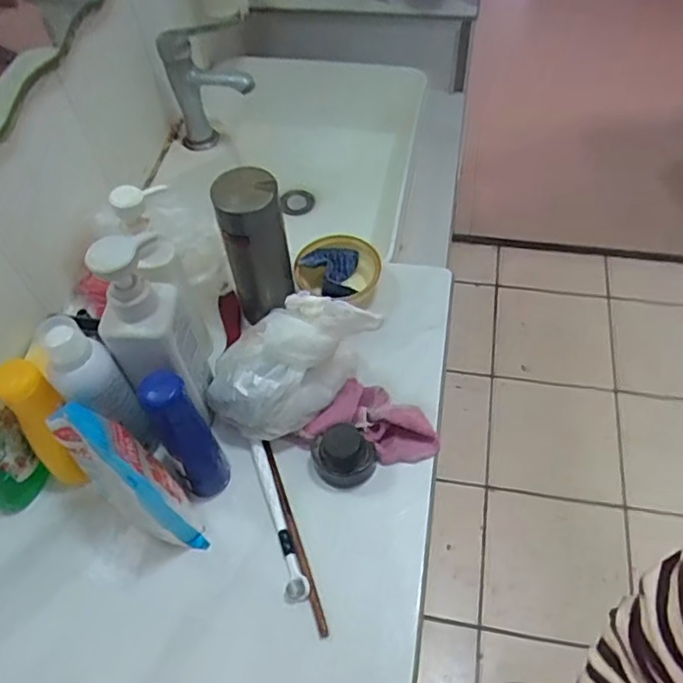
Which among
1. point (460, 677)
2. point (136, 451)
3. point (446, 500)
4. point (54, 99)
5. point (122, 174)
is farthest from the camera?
point (446, 500)

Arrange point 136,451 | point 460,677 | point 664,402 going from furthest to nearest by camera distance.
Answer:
1. point 664,402
2. point 460,677
3. point 136,451

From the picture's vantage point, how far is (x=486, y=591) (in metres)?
1.347

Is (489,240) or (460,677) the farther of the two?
(489,240)

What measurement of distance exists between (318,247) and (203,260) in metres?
0.142

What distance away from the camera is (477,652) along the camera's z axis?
4.174ft

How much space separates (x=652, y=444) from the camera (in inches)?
62.94

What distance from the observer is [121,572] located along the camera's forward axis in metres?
0.581

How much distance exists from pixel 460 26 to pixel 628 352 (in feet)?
3.239

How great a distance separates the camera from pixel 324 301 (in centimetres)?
59.2

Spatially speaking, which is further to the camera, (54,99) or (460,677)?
(460,677)

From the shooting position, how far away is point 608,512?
1.439 metres

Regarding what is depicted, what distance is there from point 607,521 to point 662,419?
0.363m

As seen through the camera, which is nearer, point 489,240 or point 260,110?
point 260,110

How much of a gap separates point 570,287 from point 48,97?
147.0cm

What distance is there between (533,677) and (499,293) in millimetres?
984

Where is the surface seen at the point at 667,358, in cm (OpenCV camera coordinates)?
(88.8, 4.5, 169.1)

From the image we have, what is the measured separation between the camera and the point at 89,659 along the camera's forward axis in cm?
55.8

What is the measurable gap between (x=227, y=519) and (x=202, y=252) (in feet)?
0.938

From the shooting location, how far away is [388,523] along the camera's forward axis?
1.916 ft

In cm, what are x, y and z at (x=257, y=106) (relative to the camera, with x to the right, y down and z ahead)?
(-15.2, -42.8, 113.1)

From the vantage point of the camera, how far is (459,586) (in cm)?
135.7

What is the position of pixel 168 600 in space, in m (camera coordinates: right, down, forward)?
(-0.161, 0.242, 0.578)
